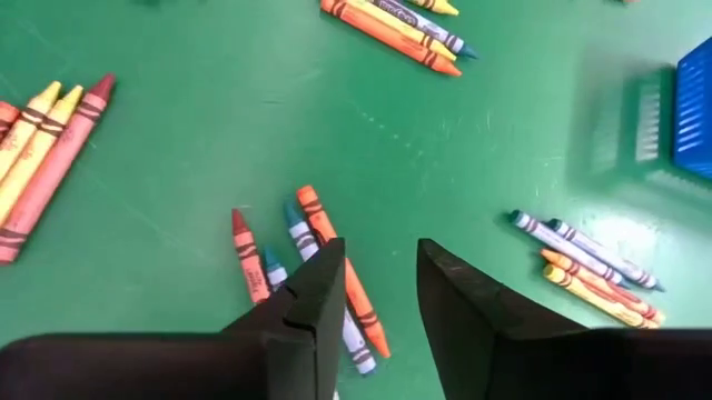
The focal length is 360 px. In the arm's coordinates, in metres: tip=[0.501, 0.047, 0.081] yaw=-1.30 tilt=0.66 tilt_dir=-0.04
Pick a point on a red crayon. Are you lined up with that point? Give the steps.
Red crayon: pixel (26, 215)
Going straight down, the gripper lands at: (338, 272)
Gap right in the image ≈ -0.133 m
Gap up in the image ≈ 0.020 m
Image right, in the arm's axes = (cos(yaw), sin(yaw)) = (cos(-1.30), sin(-1.30)) = (0.267, -0.964)
Image up, in the arm's axes = (-sin(yaw), cos(yaw)) = (0.964, 0.267)
Move = gap right × image right + gap up × image up = -0.133 × (0.267, -0.964) + 0.020 × (0.964, 0.267) = (-0.016, 0.134) m
New position = tip + move = (0.501, 0.047) + (-0.016, 0.134) = (0.485, 0.181) m
Length of the move = √((-0.016)² + 0.134²) = 0.135 m
Lined up (within 0.02 m)? 0.135 ≥ 0.02, so no
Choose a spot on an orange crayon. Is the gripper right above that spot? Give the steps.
Orange crayon: pixel (319, 222)
Going straight down, the gripper lands at: (338, 272)
Gap right in the image ≈ -0.011 m
Gap up in the image ≈ 0.023 m
Image right, in the arm's axes = (cos(yaw), sin(yaw)) = (cos(-1.30), sin(-1.30)) = (0.267, -0.964)
Image up, in the arm's axes = (-sin(yaw), cos(yaw)) = (0.964, 0.267)
Move = gap right × image right + gap up × image up = -0.011 × (0.267, -0.964) + 0.023 × (0.964, 0.267) = (0.019, 0.017) m
New position = tip + move = (0.501, 0.047) + (0.019, 0.017) = (0.520, 0.064) m
Length of the move = √(0.019² + 0.017²) = 0.025 m
Lined up (within 0.02 m)? 0.025 ≥ 0.02, so no
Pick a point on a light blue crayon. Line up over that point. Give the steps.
Light blue crayon: pixel (441, 35)
Going straight down, the gripper lands at: (338, 272)
Gap right in the image ≈ 0.059 m
Gap up in the image ≈ 0.140 m
Image right, in the arm's axes = (cos(yaw), sin(yaw)) = (cos(-1.30), sin(-1.30)) = (0.267, -0.964)
Image up, in the arm's axes = (-sin(yaw), cos(yaw)) = (0.964, 0.267)
Move = gap right × image right + gap up × image up = 0.059 × (0.267, -0.964) + 0.140 × (0.964, 0.267) = (0.151, -0.019) m
New position = tip + move = (0.501, 0.047) + (0.151, -0.019) = (0.652, 0.028) m
Length of the move = √(0.151² + (-0.019)²) = 0.152 m
Lined up to begin with (within 0.02 m)? 0.152 ≥ 0.02, so no
